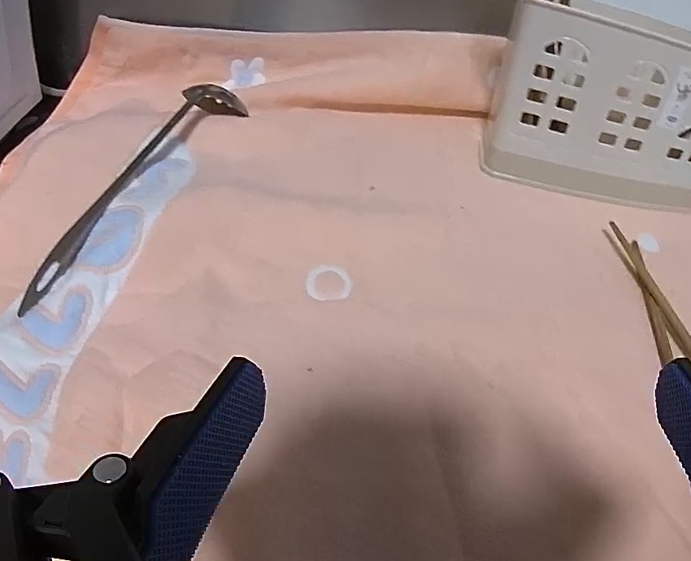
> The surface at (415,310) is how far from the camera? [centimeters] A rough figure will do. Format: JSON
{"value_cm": 27}
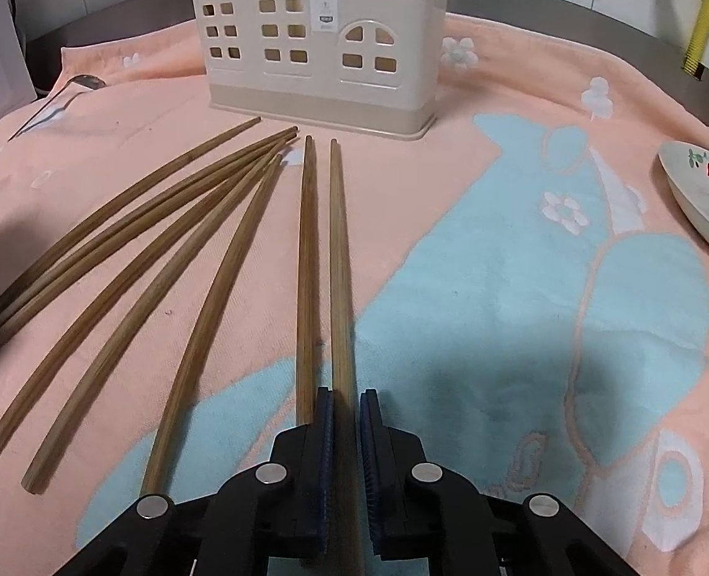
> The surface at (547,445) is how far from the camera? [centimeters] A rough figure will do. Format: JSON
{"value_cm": 11}
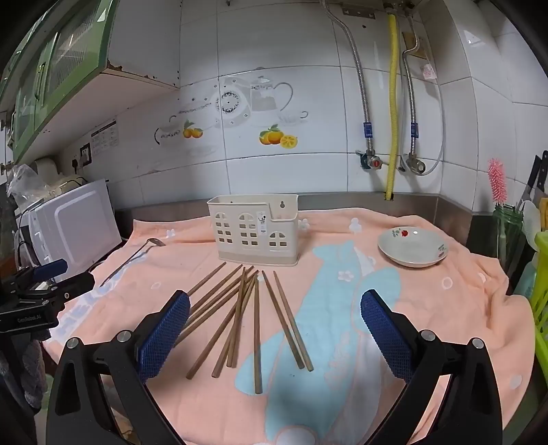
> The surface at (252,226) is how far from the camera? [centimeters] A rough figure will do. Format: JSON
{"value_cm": 43}
